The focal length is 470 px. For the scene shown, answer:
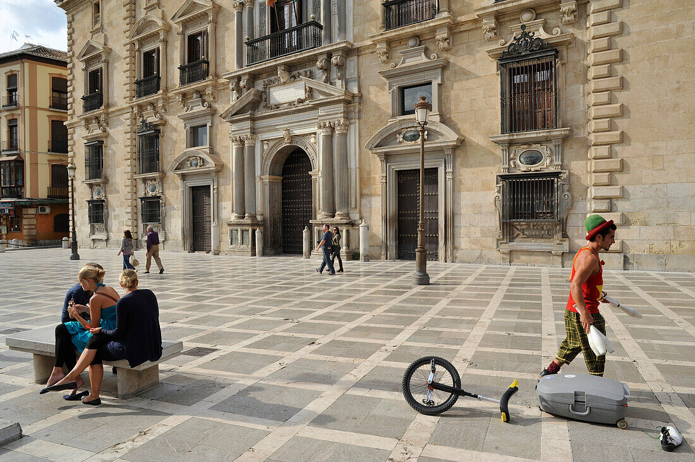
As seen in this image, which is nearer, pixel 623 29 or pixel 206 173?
pixel 623 29

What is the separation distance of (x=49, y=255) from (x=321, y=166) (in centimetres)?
1574

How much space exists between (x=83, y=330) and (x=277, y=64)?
17.6 m

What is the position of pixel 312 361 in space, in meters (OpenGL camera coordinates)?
(-0.40, -1.49, -5.39)

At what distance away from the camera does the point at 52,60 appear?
3684cm

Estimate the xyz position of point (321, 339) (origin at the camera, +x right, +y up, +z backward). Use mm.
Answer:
(-352, -1463, -6324)

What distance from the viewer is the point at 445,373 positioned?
13.2ft

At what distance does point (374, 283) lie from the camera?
11.8 metres

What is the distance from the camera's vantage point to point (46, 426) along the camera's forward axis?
148 inches

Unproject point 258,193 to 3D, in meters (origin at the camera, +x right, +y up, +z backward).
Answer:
(-4.06, 1.71, -21.38)

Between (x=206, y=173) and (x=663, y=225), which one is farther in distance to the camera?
(x=206, y=173)

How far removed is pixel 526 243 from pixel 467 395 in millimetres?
12209

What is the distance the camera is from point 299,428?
3.66 meters

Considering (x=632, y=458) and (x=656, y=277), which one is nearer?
(x=632, y=458)

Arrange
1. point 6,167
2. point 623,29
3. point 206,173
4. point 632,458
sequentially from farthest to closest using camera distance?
1. point 6,167
2. point 206,173
3. point 623,29
4. point 632,458

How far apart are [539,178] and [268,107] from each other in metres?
12.0

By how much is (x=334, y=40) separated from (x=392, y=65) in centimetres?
302

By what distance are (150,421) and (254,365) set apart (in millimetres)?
1576

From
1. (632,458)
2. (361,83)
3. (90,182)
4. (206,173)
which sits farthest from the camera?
(90,182)

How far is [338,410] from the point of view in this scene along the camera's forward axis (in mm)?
4004

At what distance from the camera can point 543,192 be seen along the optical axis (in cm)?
1483

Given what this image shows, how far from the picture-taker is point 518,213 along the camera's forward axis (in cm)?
1525

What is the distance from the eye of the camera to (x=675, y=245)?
42.7 feet
